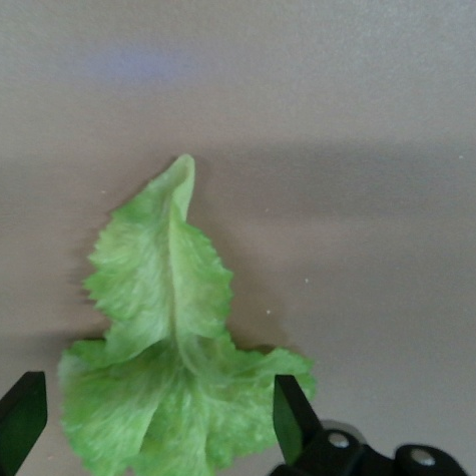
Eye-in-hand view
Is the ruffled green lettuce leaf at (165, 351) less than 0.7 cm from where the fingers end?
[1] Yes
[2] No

[2] No

